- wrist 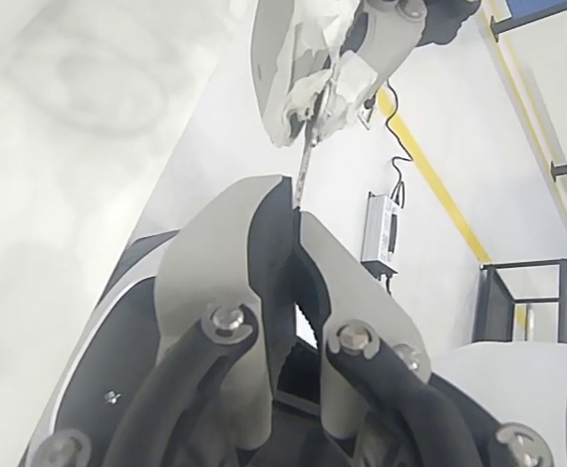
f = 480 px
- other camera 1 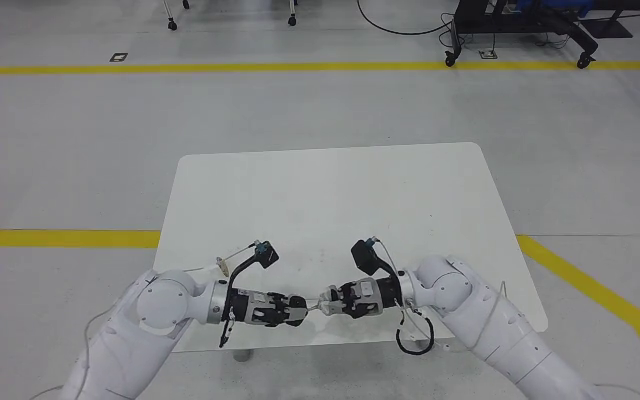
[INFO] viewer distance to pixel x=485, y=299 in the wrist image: 91.7 inches
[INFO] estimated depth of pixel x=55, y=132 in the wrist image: 9.7 inches
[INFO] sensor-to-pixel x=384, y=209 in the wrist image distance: 64.2 inches
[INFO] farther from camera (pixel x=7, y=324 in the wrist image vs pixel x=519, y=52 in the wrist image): Pixel x=519, y=52 in the wrist image
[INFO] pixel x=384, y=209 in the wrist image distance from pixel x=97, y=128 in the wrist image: 56.5 inches
